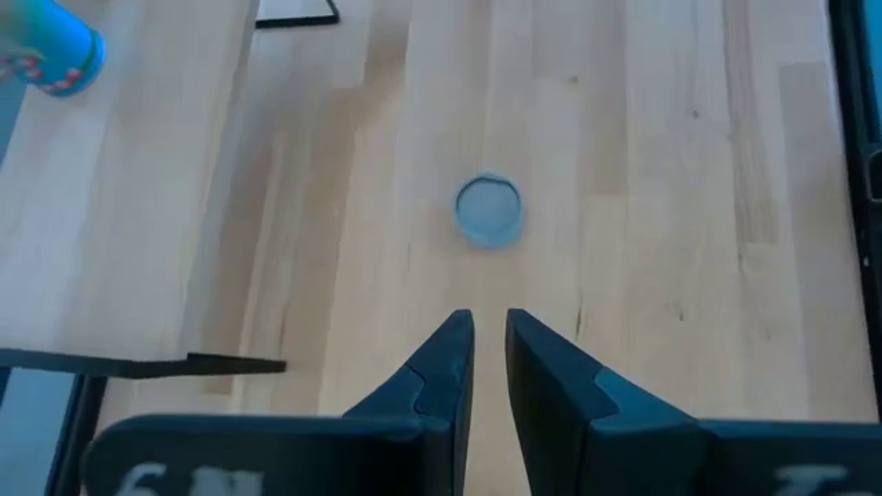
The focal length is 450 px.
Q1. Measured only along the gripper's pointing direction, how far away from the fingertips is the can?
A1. 31.5 cm.

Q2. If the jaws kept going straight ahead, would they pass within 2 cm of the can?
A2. No.

